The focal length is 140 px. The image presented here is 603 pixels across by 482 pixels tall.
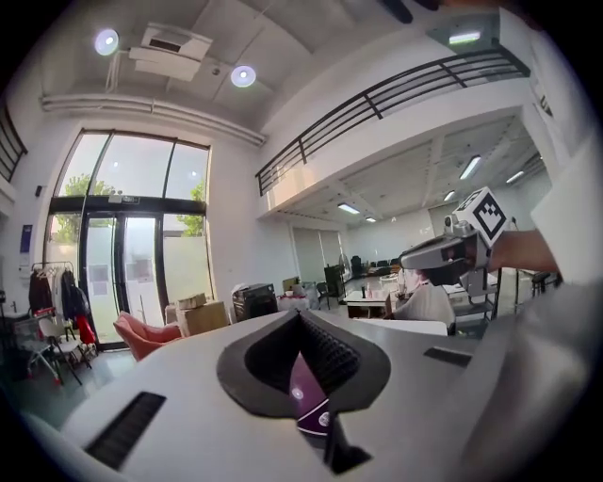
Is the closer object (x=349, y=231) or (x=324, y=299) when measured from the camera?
(x=324, y=299)

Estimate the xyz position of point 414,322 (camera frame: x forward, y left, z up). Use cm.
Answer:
(55.6, -60.7, -42.2)

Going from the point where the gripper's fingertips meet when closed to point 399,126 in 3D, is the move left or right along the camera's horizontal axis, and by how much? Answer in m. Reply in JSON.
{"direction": "right", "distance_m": 1.359}

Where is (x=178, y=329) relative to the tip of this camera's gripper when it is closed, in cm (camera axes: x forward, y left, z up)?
(120.8, 152.4, -107.9)

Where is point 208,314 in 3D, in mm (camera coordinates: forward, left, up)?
(1450, 1075, -893)

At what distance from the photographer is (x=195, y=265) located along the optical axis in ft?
8.29

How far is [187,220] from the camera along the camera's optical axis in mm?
2575

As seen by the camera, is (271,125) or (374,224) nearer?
(271,125)

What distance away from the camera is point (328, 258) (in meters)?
5.71

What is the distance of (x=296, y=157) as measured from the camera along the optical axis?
9.494 feet

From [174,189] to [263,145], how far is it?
2.88 metres

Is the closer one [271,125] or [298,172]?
[298,172]

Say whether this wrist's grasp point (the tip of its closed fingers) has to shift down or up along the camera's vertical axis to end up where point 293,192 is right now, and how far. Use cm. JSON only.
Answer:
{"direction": "up", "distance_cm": 100.1}

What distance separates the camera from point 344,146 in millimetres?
1928

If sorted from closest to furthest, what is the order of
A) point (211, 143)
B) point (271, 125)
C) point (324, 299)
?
point (211, 143) < point (271, 125) < point (324, 299)

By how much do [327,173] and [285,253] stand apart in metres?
2.50

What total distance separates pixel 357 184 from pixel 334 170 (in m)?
1.30

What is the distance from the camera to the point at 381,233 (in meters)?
5.65

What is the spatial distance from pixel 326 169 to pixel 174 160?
3.46 metres

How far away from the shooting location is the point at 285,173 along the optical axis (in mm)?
3133

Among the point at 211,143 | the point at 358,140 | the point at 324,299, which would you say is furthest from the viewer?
the point at 324,299

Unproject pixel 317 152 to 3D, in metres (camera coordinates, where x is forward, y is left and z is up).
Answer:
(2.504, -0.386, 1.762)

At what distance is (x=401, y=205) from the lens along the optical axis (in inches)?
184.20

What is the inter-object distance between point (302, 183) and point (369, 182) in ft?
5.48

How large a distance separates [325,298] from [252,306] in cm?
303.8

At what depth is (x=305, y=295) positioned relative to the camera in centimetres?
344.7

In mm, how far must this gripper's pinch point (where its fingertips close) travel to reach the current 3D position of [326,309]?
4088
